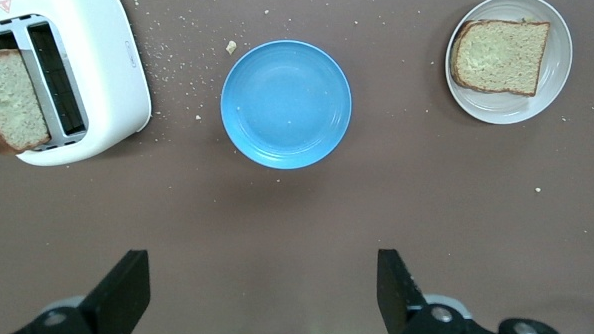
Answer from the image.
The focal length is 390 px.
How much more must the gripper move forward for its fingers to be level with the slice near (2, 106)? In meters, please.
0.22 meters.
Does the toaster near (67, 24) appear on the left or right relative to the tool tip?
Left.
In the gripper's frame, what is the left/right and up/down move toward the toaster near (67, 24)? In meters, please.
Left: 0.23 meters and up: 0.13 meters.
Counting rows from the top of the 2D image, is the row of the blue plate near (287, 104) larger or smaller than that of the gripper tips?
Smaller.
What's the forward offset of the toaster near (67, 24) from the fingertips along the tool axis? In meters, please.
0.27 meters.
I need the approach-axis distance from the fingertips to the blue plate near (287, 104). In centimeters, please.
44 centimeters.
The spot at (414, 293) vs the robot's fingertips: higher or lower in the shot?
Lower.
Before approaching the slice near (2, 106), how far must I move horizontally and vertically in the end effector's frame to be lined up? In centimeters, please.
Left: 28 centimeters and up: 5 centimeters.
